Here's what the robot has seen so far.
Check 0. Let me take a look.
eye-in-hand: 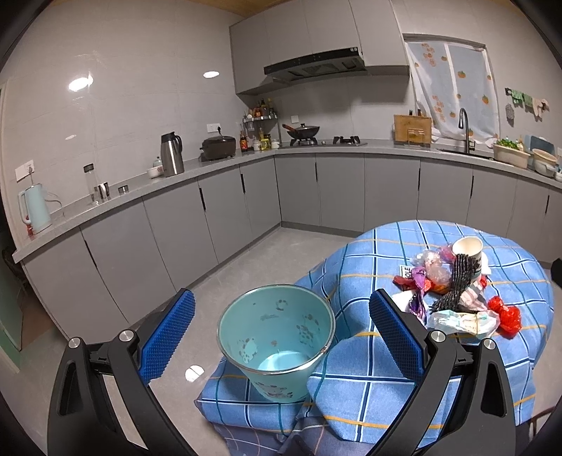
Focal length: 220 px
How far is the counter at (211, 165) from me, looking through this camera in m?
1.34
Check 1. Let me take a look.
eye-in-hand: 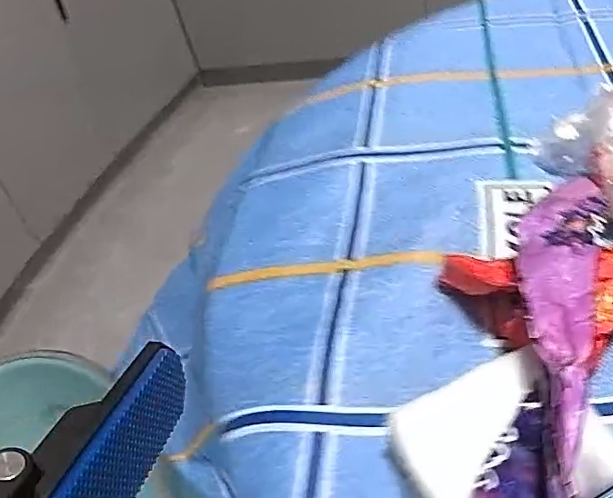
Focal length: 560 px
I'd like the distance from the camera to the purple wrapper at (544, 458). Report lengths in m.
0.13
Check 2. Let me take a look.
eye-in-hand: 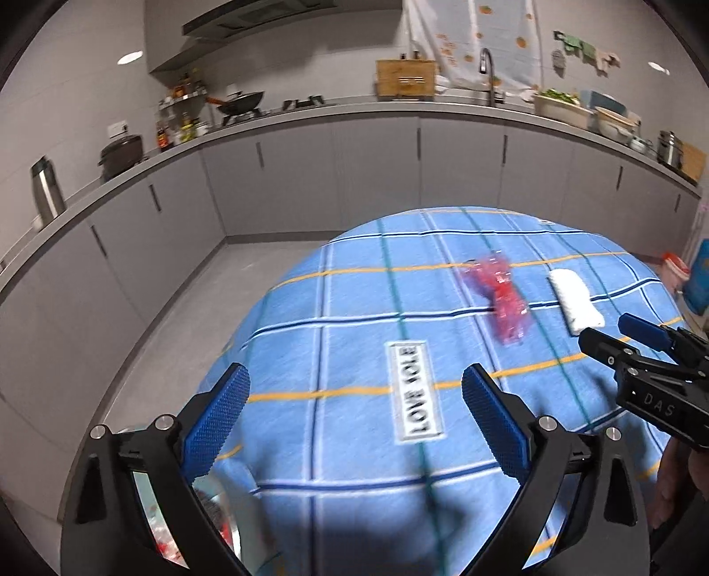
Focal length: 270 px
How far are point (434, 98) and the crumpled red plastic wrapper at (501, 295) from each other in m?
1.74
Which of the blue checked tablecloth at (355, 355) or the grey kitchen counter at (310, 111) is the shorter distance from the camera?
blue checked tablecloth
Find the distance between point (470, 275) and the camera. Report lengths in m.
0.32
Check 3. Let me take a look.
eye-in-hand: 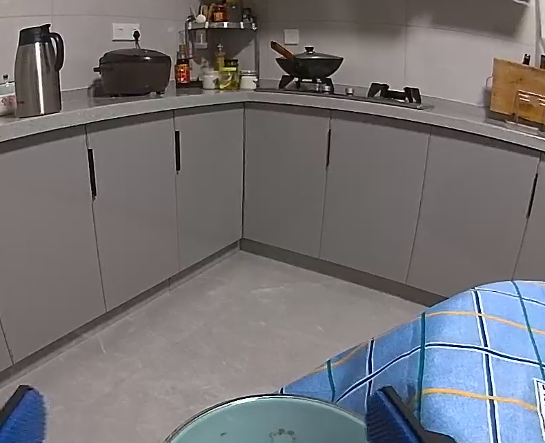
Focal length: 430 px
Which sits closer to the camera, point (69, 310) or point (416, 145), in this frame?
point (69, 310)
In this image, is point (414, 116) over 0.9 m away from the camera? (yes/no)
yes
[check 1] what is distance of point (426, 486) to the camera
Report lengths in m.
0.15
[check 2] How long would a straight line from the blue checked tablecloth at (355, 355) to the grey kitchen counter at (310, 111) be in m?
1.29
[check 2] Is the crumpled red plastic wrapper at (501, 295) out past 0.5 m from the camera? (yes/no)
no
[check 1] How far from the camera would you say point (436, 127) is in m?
0.31
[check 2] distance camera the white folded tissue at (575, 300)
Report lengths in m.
0.25
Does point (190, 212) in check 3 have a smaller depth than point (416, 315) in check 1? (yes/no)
no
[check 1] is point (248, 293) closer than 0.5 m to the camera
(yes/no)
yes
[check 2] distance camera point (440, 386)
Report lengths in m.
0.21
